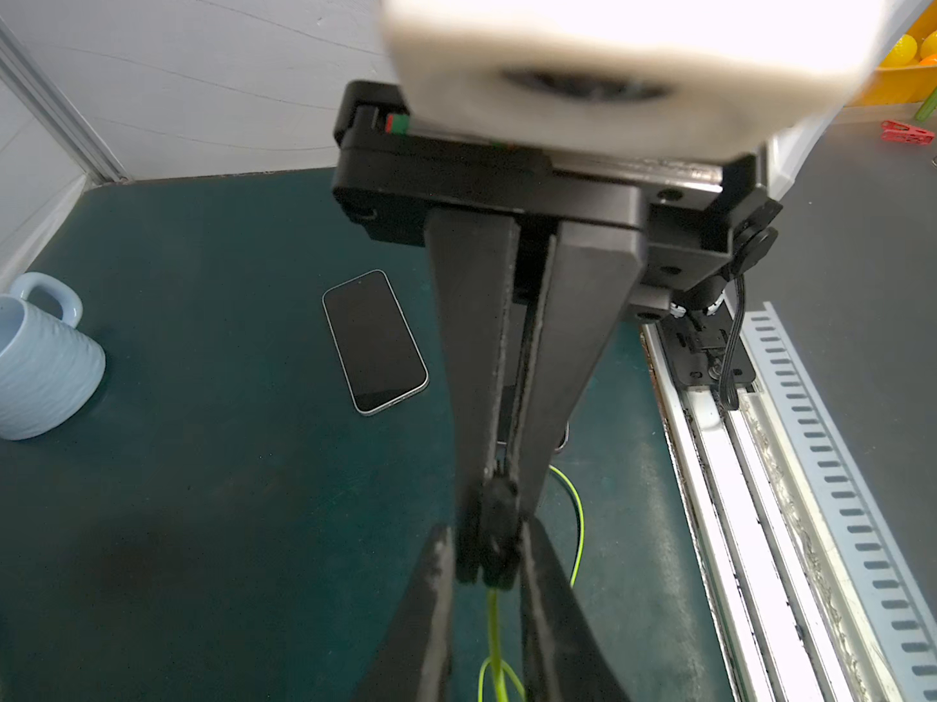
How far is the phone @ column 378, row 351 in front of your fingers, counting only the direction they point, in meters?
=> 0.298 m in the pointing direction.
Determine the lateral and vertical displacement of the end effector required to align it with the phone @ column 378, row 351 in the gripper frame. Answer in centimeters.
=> You'd move 10.5 cm to the left and 14.4 cm down.
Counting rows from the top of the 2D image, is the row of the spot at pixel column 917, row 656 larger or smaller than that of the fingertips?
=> The row number is larger for the spot at pixel column 917, row 656.
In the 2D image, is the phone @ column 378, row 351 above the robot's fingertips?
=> Yes.
